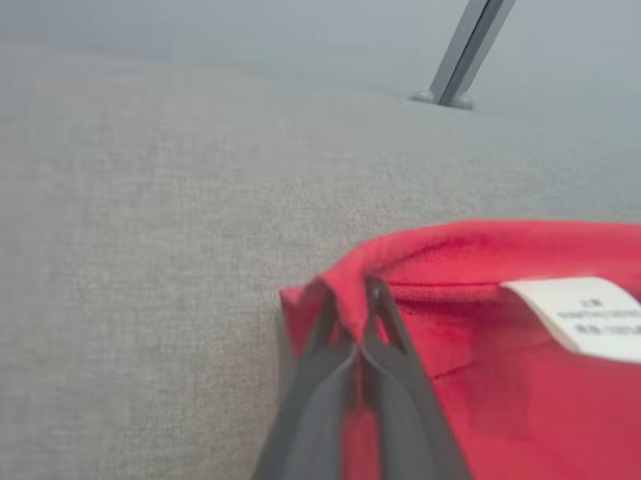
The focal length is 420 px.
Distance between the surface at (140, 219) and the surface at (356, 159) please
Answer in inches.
about 4.8 inches

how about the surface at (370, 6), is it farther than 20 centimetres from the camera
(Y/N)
Y

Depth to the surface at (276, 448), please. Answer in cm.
about 6.2 centimetres

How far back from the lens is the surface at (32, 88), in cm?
about 23.3 centimetres

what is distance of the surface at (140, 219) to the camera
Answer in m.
about 0.183 metres

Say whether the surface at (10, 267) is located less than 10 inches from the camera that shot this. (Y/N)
Y

